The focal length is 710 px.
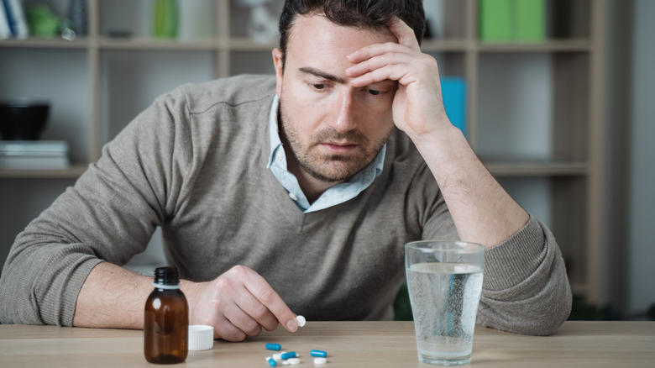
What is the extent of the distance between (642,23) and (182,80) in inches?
81.7

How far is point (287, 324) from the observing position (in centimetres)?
106

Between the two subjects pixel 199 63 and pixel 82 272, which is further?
pixel 199 63

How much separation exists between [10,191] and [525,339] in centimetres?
269

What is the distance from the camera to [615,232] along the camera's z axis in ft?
11.0

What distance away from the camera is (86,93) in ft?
10.5

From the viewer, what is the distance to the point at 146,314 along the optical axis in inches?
36.6

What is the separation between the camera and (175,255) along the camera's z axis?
169 centimetres

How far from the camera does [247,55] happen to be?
323 cm

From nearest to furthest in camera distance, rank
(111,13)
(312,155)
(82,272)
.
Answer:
(82,272) < (312,155) < (111,13)

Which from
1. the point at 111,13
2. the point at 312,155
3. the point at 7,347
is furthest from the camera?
the point at 111,13

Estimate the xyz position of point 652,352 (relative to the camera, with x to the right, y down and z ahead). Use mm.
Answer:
(485, 251, 1058)

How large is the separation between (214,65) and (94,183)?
6.11 feet

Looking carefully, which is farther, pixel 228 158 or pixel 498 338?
pixel 228 158

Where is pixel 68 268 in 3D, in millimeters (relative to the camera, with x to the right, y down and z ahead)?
(-445, 145, 1219)

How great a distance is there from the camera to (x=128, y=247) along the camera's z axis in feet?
4.77

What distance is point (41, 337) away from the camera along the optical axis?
3.54 ft

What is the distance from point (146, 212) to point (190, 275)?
270mm

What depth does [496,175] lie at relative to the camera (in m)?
3.15

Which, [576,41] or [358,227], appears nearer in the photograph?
[358,227]

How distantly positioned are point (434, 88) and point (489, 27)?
188 centimetres

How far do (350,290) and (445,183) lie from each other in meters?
0.43

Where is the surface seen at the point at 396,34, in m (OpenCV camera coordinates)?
(0.14, -0.30, 1.41)
